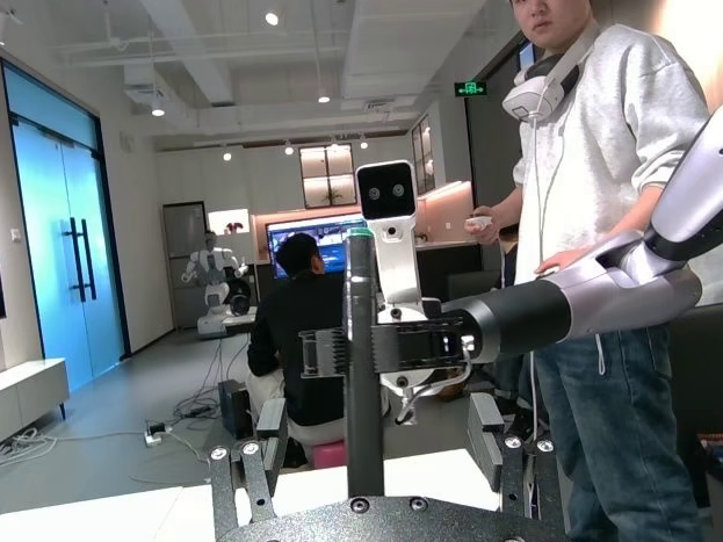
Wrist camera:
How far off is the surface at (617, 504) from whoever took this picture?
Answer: 0.91 m.
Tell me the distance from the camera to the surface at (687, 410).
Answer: 1.49 m.
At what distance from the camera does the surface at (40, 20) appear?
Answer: 3.95 m.
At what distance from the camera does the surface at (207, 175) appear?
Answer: 6.36 m.
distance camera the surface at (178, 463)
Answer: 2.63 m.
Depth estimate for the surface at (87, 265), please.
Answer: 4.43 m.
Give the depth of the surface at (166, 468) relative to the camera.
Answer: 2.59 m.
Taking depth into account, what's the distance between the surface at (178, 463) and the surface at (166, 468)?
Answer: 0.07 m.
